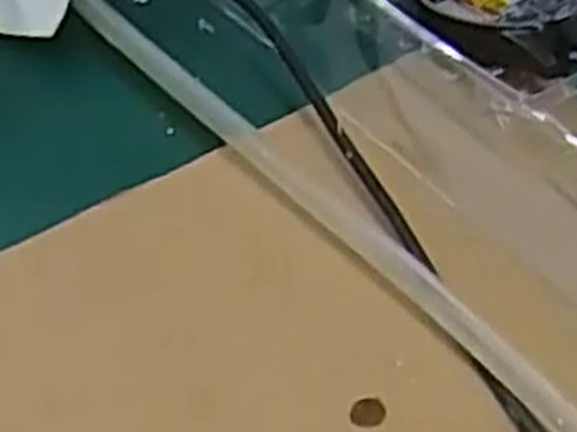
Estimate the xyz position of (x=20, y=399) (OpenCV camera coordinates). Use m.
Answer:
(-0.046, 0.031, 0.192)

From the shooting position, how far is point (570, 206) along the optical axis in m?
0.216

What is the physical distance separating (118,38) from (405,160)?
7.1 centimetres

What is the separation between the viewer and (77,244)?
0.215 meters

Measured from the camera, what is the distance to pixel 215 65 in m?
0.265

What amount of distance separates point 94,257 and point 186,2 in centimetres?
8.7

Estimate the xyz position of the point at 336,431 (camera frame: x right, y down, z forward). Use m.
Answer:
(0.008, 0.036, 0.185)

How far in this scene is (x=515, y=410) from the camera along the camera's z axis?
18.3 cm

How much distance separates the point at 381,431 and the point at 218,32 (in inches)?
4.71

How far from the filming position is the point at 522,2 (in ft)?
0.821

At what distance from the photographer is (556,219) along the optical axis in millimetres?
215

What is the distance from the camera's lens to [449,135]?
23.0 cm

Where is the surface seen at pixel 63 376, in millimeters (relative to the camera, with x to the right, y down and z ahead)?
(-39, 28, 194)

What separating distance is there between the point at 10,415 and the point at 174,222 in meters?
0.049

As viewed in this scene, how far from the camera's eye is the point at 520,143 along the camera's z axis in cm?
22.7

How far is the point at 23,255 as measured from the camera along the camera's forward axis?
21.5cm
